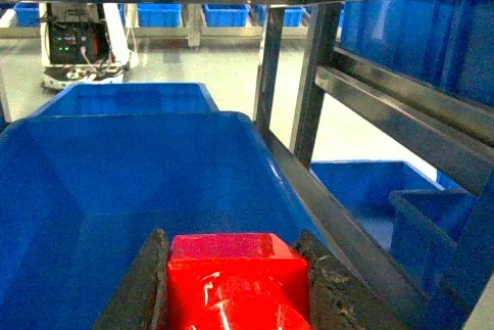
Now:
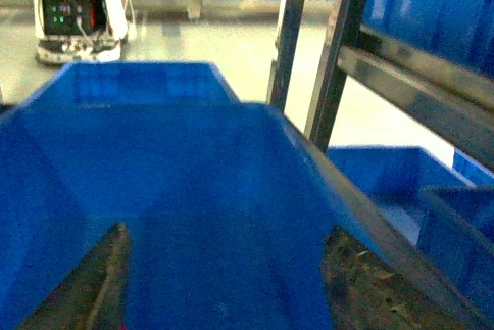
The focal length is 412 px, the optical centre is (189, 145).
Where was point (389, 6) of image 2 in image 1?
[361, 29]
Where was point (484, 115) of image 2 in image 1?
[430, 121]
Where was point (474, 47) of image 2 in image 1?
[425, 64]
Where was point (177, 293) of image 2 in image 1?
hidden
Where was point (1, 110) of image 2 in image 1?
[8, 124]
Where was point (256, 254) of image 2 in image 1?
hidden
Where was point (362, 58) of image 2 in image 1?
[337, 77]
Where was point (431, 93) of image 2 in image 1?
[389, 103]
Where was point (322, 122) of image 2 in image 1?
[304, 136]
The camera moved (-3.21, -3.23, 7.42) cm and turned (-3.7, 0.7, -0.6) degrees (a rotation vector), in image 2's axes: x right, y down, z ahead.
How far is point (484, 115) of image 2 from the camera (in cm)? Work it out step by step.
Match in image 1: (430, 121)
Lens distortion: small
Corrected for the turn = (430, 121) rotated by (3.7, -0.7, 0.6) degrees = (425, 97)
Parallax in x = 425 - 484 = -59 px
Pixels from centre = 425 - 189 = 236 px
Depth = (focal length × move right - pixels from centre × move ahead) / parallax = (412 × (-3.21) - 236 × 7.42) / (-59) = (-1322.52 - 1751.12) / (-59) = -3073.64 / (-59) = 52.1 cm
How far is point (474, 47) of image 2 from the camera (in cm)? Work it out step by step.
Match in image 1: (425, 64)
Lens distortion: small
Corrected for the turn = (425, 64) rotated by (3.7, -0.7, 0.6) degrees = (423, 39)
Parallax in x = 423 - 474 = -51 px
Pixels from centre = 423 - 189 = 234 px
Depth = (focal length × move right - pixels from centre × move ahead) / parallax = (412 × (-3.21) - 234 × 7.42) / (-51) = (-1322.52 - 1736.28) / (-51) = -3058.8 / (-51) = 60.0 cm
